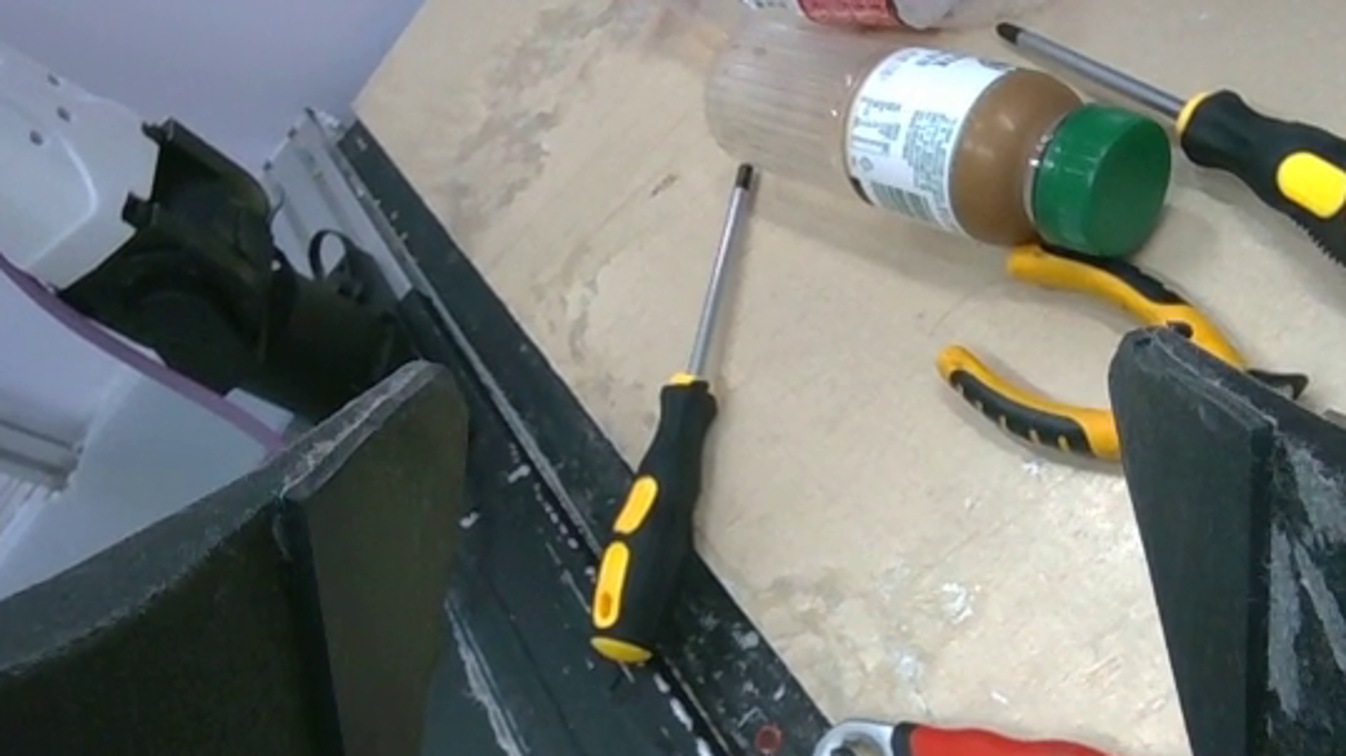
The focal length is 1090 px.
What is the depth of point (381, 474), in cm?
11.5
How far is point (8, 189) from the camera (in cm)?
40.1
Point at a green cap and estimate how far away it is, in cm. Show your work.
Pixel: (1087, 201)
Opposite edges: (1083, 251), (1119, 110)
Size in the image = sqrt((1119 - 1083)^2 + (251 - 110)^2) = 146 px
True size: about 4.1 cm
Distance = focal length * true size / size in the image = 1090 * 4.1 / 146 = 30.6 cm
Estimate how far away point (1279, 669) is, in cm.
9.2
